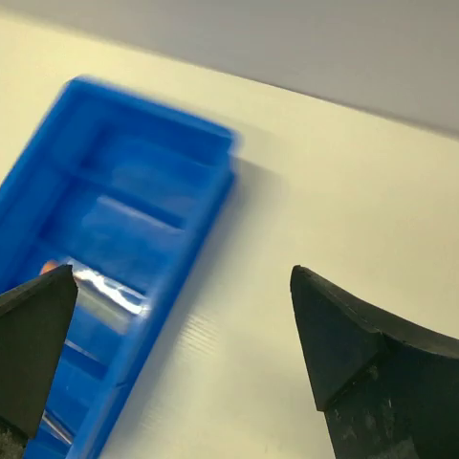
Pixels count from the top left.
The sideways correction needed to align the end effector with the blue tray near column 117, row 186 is 8.9 cm left.
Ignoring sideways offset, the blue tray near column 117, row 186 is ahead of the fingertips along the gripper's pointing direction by 23.8 cm.
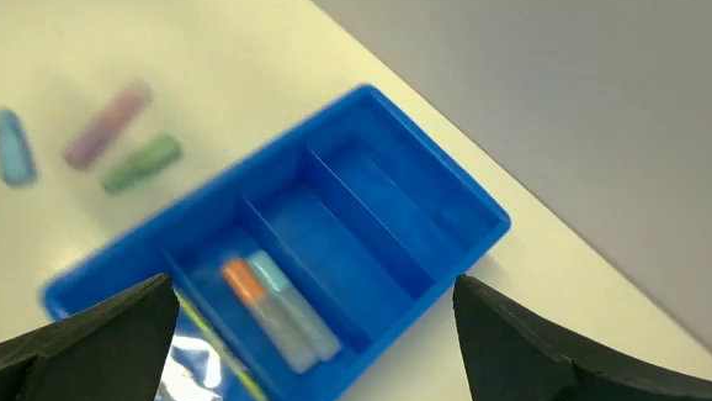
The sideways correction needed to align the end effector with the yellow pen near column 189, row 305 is 12.1 cm left.
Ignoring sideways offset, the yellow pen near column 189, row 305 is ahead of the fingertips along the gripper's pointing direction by 13.7 cm.
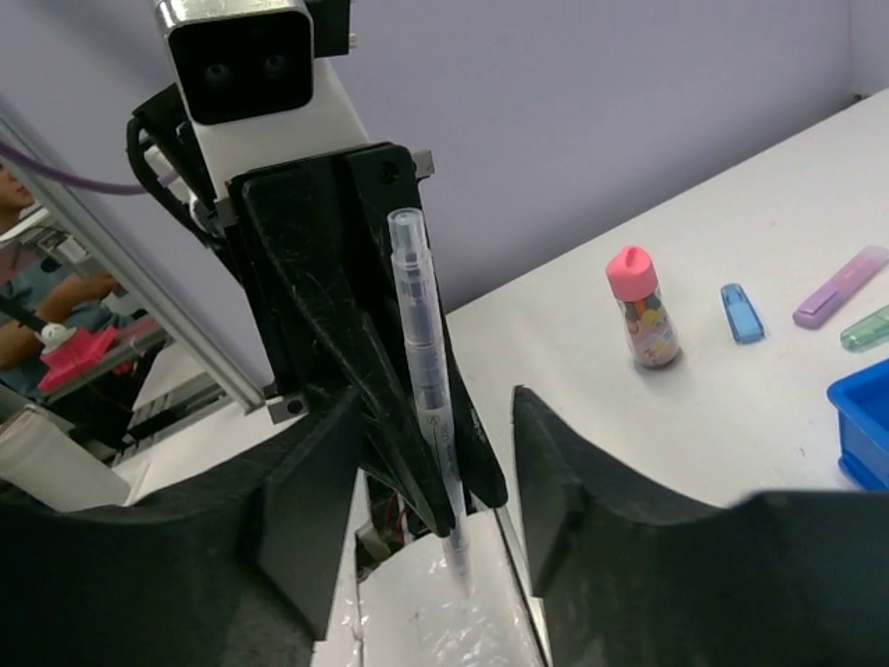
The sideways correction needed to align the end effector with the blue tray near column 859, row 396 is 27.3 cm right.
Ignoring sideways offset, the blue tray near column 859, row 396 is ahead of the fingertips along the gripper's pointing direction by 11.8 cm.
